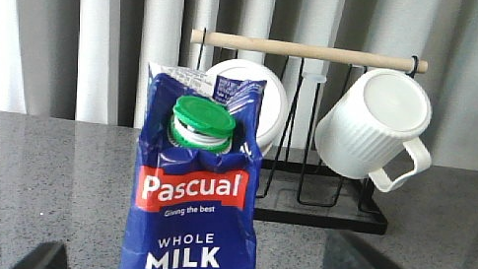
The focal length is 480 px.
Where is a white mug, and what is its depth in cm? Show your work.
Position in the image: (379, 117)
Edge pixels: (345, 176), (422, 90)
Apparent size = sqrt((422 - 345)^2 + (176 - 90)^2) = 115 px
Actual size ≈ 11.3 cm
Distance from the camera = focal length * actual size / apparent size = 480 * 11.3 / 115 = 47.2 cm
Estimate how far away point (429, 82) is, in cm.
69.6
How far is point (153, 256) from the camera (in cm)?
22.2
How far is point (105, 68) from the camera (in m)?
0.65
